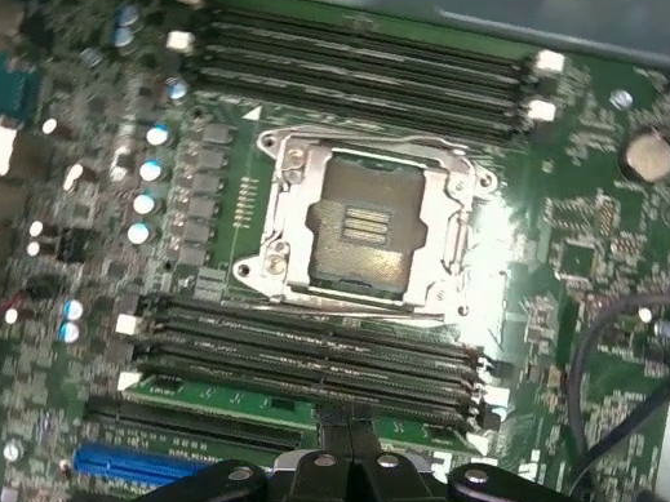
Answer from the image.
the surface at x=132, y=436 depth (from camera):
21 cm
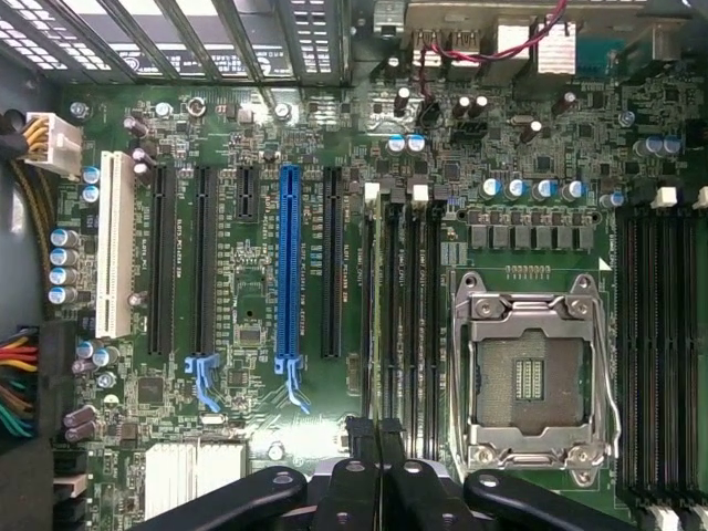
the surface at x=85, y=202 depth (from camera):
21 cm
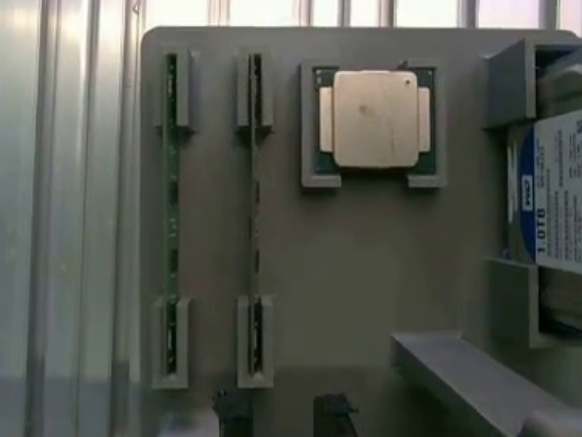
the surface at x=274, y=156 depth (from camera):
28 cm
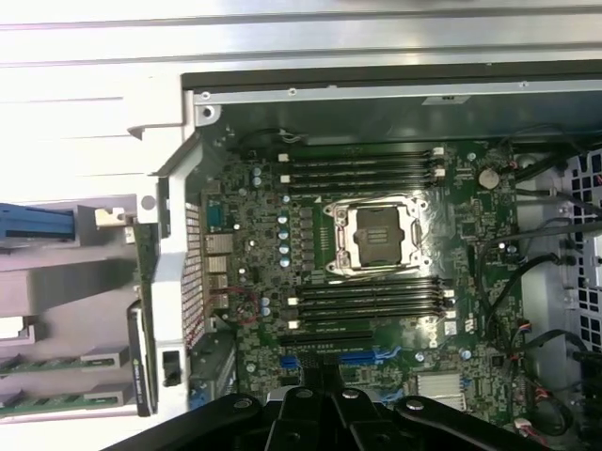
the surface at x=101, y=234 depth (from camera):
37 cm
